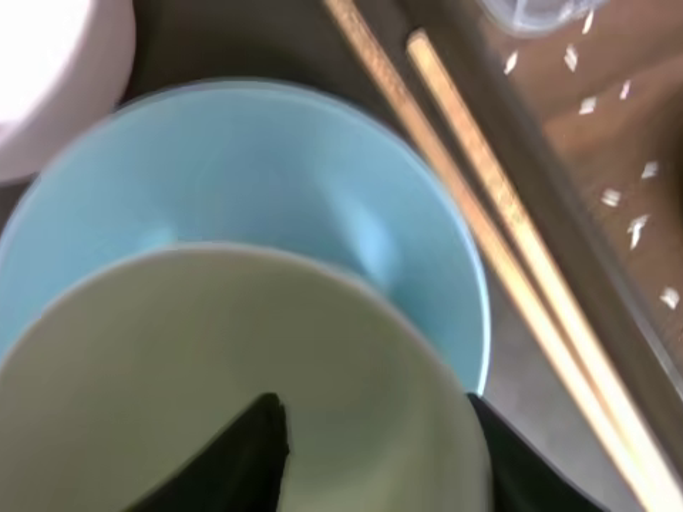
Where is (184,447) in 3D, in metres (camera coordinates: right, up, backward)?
(-0.039, -0.048, -0.116)

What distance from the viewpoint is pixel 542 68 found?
0.531ft

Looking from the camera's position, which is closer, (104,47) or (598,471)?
(104,47)

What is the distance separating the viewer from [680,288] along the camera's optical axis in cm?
15.9

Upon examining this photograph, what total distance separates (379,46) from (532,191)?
0.073 m

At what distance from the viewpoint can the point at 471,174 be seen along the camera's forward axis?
15.7cm

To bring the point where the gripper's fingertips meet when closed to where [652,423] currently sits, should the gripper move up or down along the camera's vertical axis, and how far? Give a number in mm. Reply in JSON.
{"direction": "down", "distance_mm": 25}

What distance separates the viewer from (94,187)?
118 millimetres

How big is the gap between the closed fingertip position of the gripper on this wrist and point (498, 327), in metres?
0.081

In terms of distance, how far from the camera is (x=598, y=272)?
0.157 m

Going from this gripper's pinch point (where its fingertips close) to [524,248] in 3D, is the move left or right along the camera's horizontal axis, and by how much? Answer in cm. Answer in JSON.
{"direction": "right", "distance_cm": 5.9}

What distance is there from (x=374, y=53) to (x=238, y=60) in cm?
4.7

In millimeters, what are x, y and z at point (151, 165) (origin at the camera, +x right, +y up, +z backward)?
(-49, 23, -121)

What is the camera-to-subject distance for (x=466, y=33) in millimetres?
158

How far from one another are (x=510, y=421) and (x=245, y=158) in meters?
0.122

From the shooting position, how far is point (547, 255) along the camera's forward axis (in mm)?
156

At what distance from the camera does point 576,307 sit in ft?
0.513

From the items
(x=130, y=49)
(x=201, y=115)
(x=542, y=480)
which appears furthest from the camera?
(x=130, y=49)

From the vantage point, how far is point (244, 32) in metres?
0.160

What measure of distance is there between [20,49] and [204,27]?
0.060 m

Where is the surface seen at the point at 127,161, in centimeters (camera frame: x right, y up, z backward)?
(-5.4, 2.4, -11.8)

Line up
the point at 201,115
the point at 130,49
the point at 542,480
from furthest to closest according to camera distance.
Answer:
the point at 130,49 → the point at 201,115 → the point at 542,480

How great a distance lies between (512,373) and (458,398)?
81mm

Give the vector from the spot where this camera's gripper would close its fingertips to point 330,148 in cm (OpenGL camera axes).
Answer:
(-0.6, 6.2, -2.6)

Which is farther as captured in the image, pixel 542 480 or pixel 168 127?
pixel 168 127

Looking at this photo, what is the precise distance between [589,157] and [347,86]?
0.295 feet

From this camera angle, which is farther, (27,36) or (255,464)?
(27,36)
